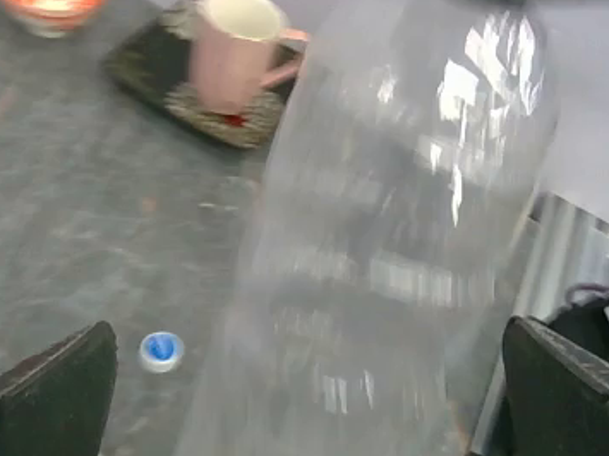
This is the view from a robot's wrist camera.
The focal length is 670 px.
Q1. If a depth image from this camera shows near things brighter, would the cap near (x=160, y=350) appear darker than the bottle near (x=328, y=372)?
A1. Yes.

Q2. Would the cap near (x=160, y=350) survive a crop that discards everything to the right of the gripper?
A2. Yes.

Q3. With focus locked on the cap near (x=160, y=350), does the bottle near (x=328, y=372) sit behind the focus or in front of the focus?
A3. In front of the focus.

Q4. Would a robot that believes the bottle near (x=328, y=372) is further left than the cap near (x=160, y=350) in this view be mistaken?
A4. Yes.

